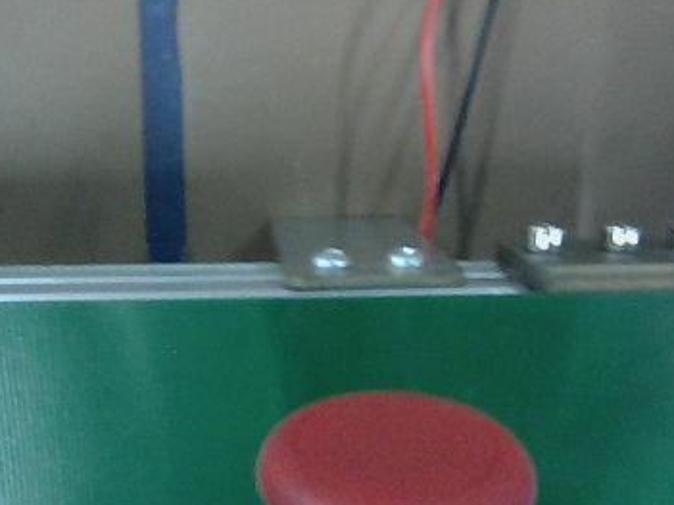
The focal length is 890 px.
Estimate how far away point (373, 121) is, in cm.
22.7
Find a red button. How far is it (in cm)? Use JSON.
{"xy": [396, 477], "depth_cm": 12.8}
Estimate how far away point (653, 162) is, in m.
0.233
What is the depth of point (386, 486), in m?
0.126
